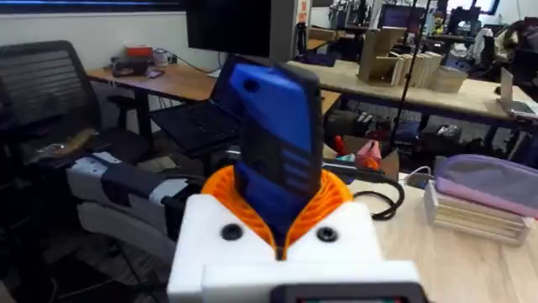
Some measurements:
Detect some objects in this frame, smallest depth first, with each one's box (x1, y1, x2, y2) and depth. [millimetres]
- purple mesh pouch: [435, 155, 538, 218], 653 mm
- wooden organizer: [424, 181, 534, 246], 683 mm
- black laptop: [150, 55, 261, 157], 961 mm
- cardboard box: [343, 136, 399, 181], 1000 mm
- black office chair: [0, 41, 149, 163], 1571 mm
- silver laptop: [499, 68, 538, 120], 1807 mm
- black monitor: [187, 0, 272, 57], 1824 mm
- red box: [125, 45, 153, 57], 2027 mm
- cardboard box: [308, 28, 337, 41], 3717 mm
- black monitor: [378, 4, 425, 34], 4050 mm

